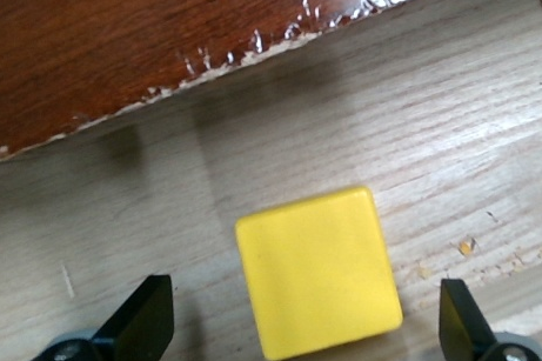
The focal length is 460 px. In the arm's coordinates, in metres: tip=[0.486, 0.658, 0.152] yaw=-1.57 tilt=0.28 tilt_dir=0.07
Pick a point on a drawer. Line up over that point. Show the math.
Drawer: pixel (521, 111)
Spot straight below the gripper: (310, 289)
Error right in the image ≈ 0.095 m
Error up in the image ≈ 0.071 m
Image right, in the arm's axes = (cos(yaw), sin(yaw)) = (cos(-1.57), sin(-1.57)) = (0.001, -1.000)
Image up, in the arm's axes = (-sin(yaw), cos(yaw)) = (1.000, 0.001)
Move = error right × image right + error up × image up = 0.095 × (0.001, -1.000) + 0.071 × (1.000, 0.001) = (0.071, -0.095) m
Goal = tip + move = (0.486, 0.658) + (0.071, -0.095) = (0.557, 0.563) m
Distance to move = √(0.071² + (-0.095)²) = 0.119 m
Lined up before the move (within 0.02 m)? 0.119 ≥ 0.02, so no
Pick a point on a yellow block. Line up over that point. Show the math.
Yellow block: pixel (322, 292)
Spot straight below the gripper: (310, 289)
Error right in the image ≈ 0.005 m
Error up in the image ≈ 0.001 m
Image right, in the arm's axes = (cos(yaw), sin(yaw)) = (cos(-1.57), sin(-1.57)) = (0.001, -1.000)
Image up, in the arm's axes = (-sin(yaw), cos(yaw)) = (1.000, 0.001)
Move = error right × image right + error up × image up = 0.005 × (0.001, -1.000) + 0.001 × (1.000, 0.001) = (0.001, -0.005) m
Goal = tip + move = (0.486, 0.658) + (0.001, -0.005) = (0.487, 0.653) m
Distance to move = √(0.001² + (-0.005)²) = 0.005 m
Lined up before the move (within 0.02 m)? 0.005 < 0.02, so yes
